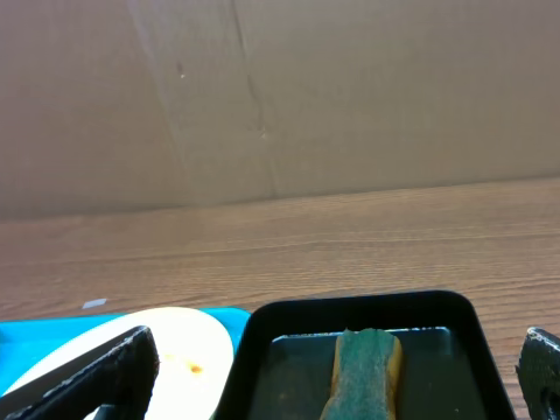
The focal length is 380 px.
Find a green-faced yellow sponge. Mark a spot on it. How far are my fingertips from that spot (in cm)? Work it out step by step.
Where the fingertips would meet: at (335, 347), depth ≈ 9.5 cm
Green-faced yellow sponge: at (366, 349), depth ≈ 28.9 cm
Forward = object depth - fingertip depth = 28.9 - 9.5 = 19.4 cm
Right of the fingertips ≈ 2.4 cm
Down from the fingertips ≈ 7.3 cm
Distance = √(forward² + right² + down²) = √(19.4² + 2.4² + 7.3²) = 20.9 cm
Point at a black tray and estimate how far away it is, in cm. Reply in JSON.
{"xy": [281, 371], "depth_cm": 31.6}
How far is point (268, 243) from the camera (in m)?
0.53
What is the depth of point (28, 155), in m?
0.66
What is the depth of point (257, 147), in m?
0.62
